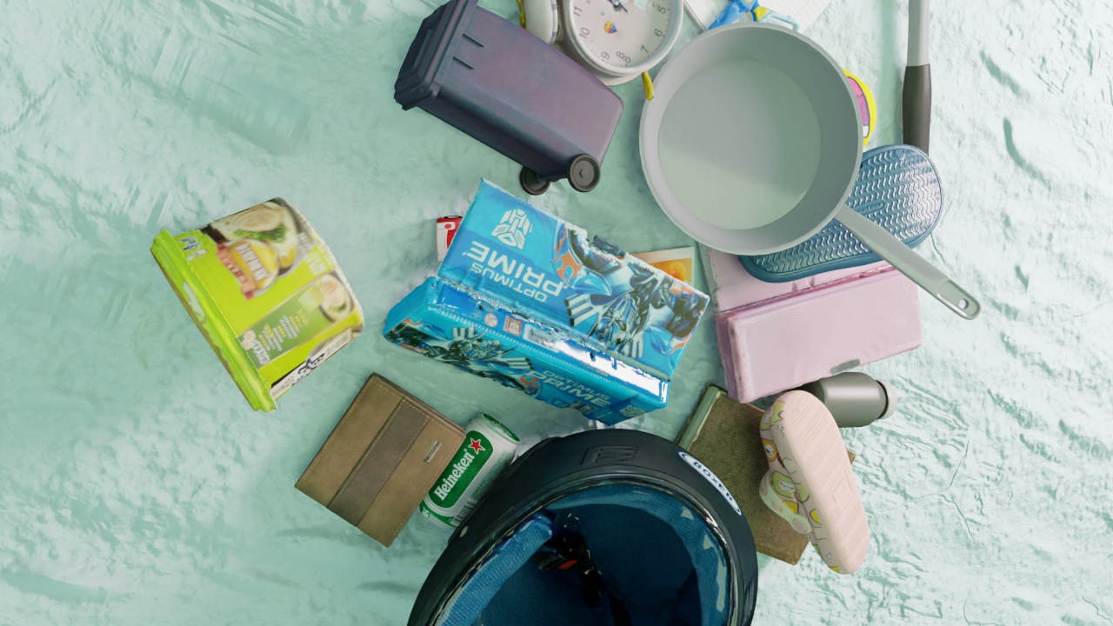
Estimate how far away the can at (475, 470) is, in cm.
71.5
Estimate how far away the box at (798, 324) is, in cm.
79.7
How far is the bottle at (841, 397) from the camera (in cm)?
84.9
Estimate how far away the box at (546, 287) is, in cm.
67.2
